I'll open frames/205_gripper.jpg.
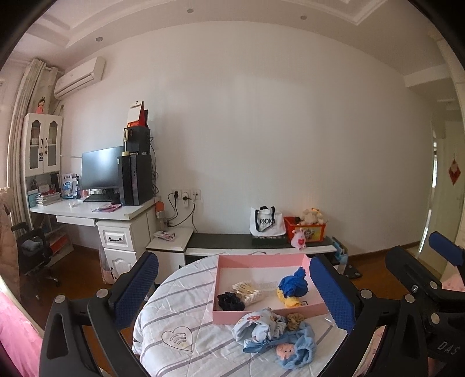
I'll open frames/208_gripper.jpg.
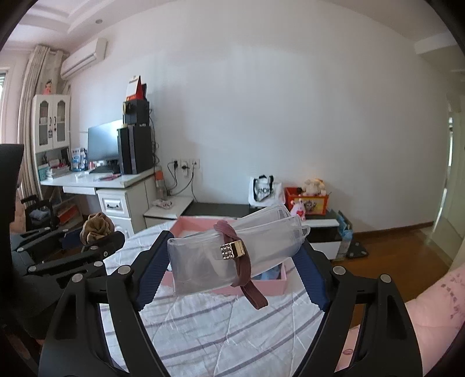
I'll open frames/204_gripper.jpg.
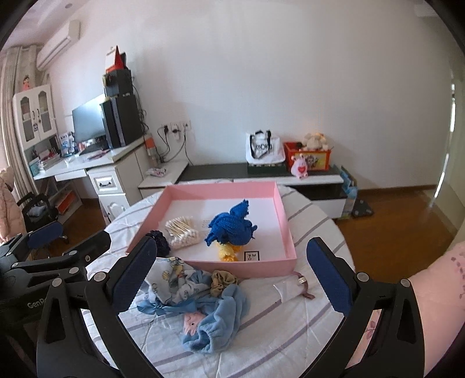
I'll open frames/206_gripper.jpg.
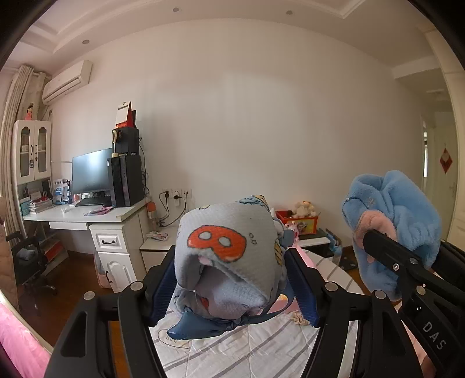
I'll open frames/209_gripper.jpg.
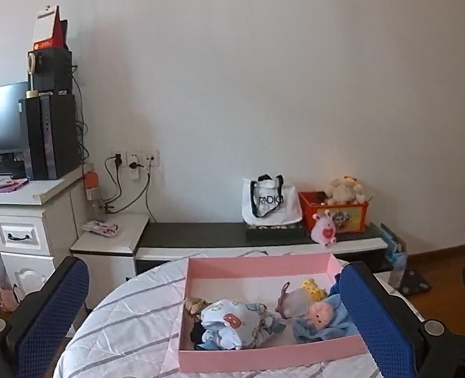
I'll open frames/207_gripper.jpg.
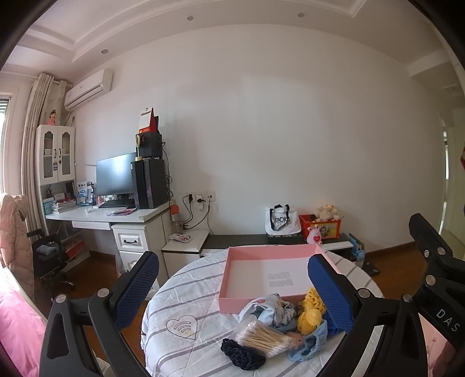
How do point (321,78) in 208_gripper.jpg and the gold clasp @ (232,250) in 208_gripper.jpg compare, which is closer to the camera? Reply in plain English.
The gold clasp @ (232,250) in 208_gripper.jpg sits closer.
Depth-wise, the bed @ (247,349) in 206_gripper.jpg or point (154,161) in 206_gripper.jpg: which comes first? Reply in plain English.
Should be the bed @ (247,349) in 206_gripper.jpg.
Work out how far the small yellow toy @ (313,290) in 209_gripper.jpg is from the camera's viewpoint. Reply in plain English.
0.55 m.
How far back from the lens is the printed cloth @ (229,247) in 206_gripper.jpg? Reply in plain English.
About 0.08 m.
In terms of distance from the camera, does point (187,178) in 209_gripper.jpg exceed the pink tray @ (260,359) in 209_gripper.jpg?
yes
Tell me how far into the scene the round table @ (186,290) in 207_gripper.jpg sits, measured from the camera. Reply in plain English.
Maybe 0.33 m.
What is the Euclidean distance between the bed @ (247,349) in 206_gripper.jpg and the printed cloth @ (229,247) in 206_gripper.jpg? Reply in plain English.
Straight line: 0.30 m.
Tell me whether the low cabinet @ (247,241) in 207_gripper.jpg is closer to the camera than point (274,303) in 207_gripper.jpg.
no
